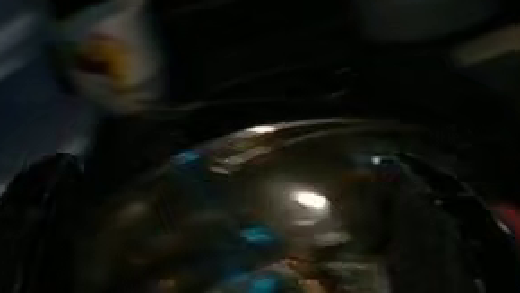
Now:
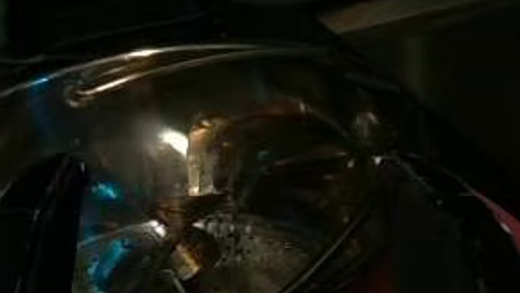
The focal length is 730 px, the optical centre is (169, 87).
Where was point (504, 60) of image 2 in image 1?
out of view
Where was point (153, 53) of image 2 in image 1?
[276, 128]
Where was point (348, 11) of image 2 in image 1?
[484, 43]
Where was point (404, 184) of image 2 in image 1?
on the gripper
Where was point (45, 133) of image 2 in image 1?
[191, 207]
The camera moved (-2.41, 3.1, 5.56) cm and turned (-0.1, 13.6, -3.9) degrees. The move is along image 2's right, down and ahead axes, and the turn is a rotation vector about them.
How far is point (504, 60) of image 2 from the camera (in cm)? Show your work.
Same point in image 1: out of view, so can't triangulate
Estimated depth ≈ 50.3 cm
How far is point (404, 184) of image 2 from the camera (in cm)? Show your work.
Same point in image 1: it moves with the camera, so can't triangulate
Estimated depth ≈ 9.9 cm
